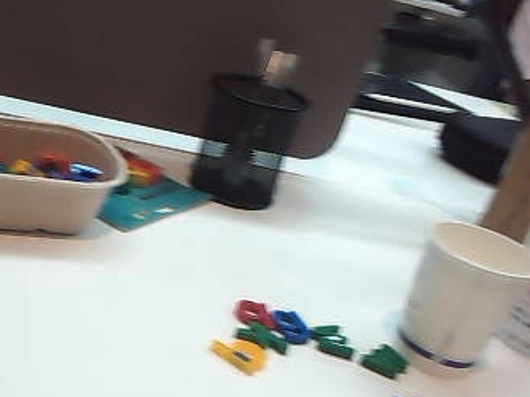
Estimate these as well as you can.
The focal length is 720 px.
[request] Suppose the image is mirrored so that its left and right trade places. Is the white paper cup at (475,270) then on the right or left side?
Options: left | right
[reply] left
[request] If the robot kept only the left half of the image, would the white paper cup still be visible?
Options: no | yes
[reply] no
